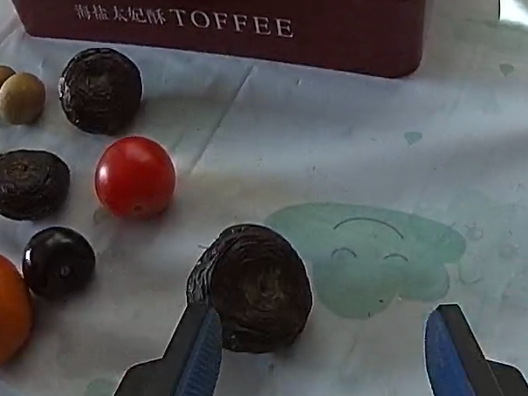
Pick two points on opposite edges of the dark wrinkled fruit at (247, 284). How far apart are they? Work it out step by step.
Physical size ≈ 3.9 cm
Opposite edges: (213, 241), (294, 342)
Size in the image = √((294 − 213)² + (342 − 241)²) = 129 px
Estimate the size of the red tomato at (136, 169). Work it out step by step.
Physical size ≈ 3.1 cm
Opposite edges: (130, 220), (140, 136)
Size in the image = √((140 − 130)² + (220 − 136)²) = 85 px
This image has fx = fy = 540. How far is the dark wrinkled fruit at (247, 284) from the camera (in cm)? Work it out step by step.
Distance = focal length × physical size ÷ size in the image = 540 × 3.9 ÷ 129 = 16.3 cm
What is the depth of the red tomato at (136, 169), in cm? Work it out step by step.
Distance = focal length × physical size ÷ size in the image = 540 × 3.1 ÷ 85 = 19.7 cm
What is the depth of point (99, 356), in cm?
16.5
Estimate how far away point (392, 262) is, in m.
0.184
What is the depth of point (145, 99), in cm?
23.9
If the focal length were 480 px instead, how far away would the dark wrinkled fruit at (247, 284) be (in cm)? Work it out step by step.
Distance = focal length × physical size ÷ size in the image = 480 × 3.9 ÷ 129 = 14.5 cm
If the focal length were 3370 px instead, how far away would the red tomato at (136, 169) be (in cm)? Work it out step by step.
Distance = focal length × physical size ÷ size in the image = 3370 × 3.1 ÷ 85 = 122.9 cm
